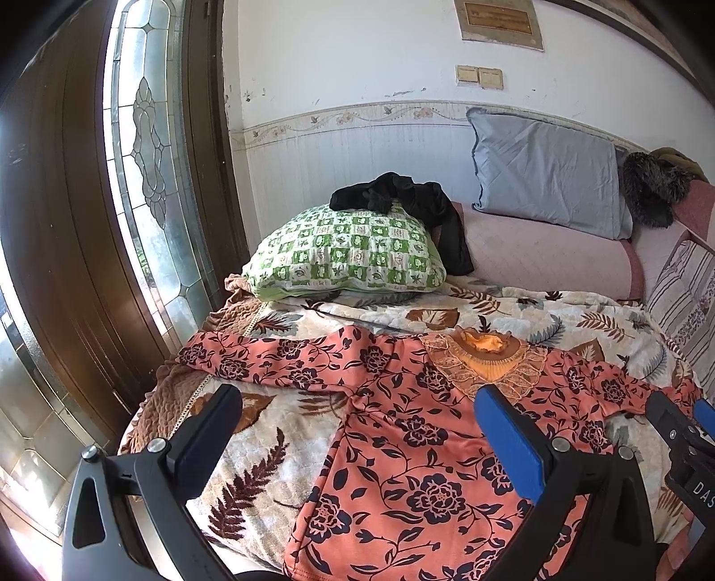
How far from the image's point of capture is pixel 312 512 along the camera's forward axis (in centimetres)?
27.1

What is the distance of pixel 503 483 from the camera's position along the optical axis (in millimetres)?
267

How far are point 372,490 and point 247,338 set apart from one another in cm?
42.7

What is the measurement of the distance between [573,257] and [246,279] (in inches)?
39.32

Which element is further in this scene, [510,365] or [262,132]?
[262,132]

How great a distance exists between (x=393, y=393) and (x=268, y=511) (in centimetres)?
26.9

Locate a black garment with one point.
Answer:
(402, 197)

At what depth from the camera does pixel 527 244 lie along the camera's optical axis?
0.68m

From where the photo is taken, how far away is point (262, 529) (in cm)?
25.4

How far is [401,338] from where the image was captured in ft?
1.86

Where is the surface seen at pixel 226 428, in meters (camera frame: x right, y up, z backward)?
(-0.051, -0.047, -0.090)

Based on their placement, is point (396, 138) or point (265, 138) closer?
point (396, 138)

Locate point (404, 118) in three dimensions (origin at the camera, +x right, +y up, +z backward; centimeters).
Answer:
(17.5, 68.8, -81.4)

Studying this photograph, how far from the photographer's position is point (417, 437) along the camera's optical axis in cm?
36.3

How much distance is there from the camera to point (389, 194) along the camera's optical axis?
74.9 centimetres

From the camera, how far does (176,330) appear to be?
87.7 centimetres

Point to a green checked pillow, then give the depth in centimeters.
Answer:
[349, 255], 65.0 centimeters

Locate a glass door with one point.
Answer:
(148, 157)

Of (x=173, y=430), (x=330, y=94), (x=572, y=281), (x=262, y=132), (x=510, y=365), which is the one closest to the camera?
(x=173, y=430)

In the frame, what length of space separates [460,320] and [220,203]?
1039mm
